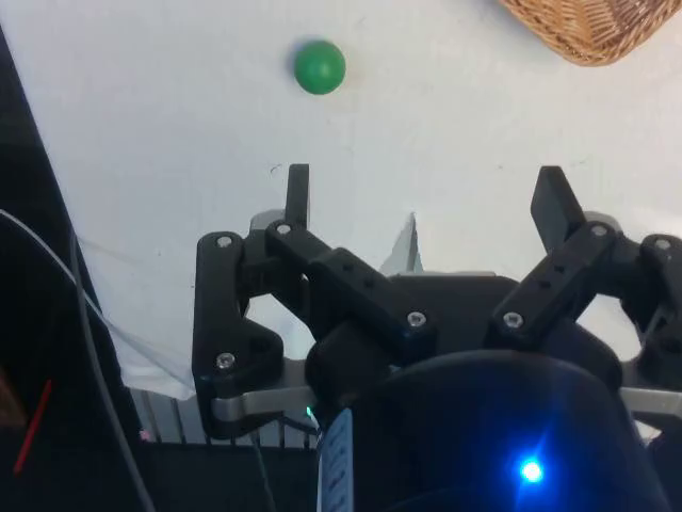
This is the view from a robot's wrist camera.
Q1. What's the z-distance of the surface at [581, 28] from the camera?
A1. 492 mm

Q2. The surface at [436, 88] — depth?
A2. 581 mm

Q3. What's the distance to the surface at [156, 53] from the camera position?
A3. 565 mm

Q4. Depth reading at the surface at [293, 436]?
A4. 1013 mm

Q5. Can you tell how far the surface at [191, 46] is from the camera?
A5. 559 mm

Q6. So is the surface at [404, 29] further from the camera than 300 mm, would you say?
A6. yes

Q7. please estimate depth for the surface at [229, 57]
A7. 565 mm

